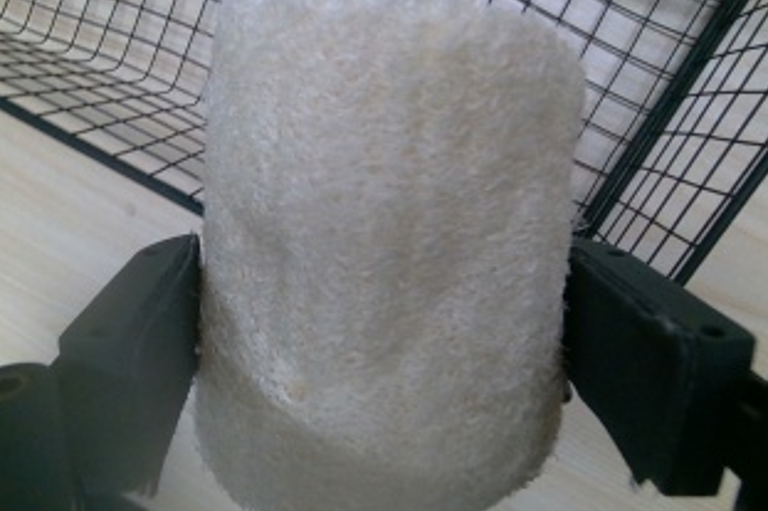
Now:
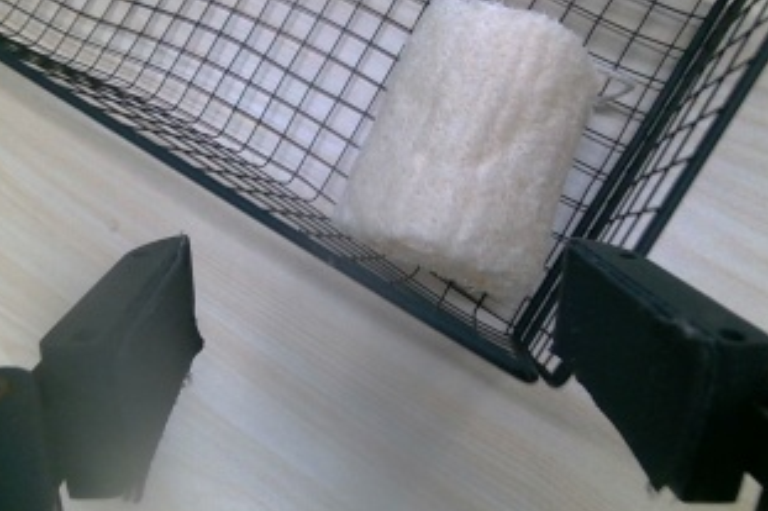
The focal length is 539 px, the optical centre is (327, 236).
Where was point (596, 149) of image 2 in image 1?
[620, 114]
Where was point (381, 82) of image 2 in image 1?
hidden
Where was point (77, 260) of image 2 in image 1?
[101, 246]
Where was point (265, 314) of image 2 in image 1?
hidden
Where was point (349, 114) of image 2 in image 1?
hidden
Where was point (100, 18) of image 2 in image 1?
out of view
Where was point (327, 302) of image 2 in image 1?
hidden
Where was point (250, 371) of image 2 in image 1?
hidden
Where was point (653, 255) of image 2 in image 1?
[671, 218]
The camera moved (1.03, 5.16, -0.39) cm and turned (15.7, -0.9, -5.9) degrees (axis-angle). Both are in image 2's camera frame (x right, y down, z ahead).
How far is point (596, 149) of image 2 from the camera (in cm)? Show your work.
Match in image 1: (620, 114)
Lens distortion: small
Corrected for the turn = (620, 114) rotated by (-15.7, 0.9, 5.9) degrees = (630, 294)
Parallax in y = 294 − 149 = 145 px
Pixels from centre = 294 − 236 = 58 px
Depth = (focal length × move down − pixels from centre × move ahead) / parallax = (539 × 5.16 − 58 × (-0.39)) / 145 = (2781.24 − (-22.62)) / 145 = 2803.86 / 145 = 19.3 cm
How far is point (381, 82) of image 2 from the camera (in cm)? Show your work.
Match in image 1: hidden, so can't triangulate
Depth by eye ≈ 21.9 cm
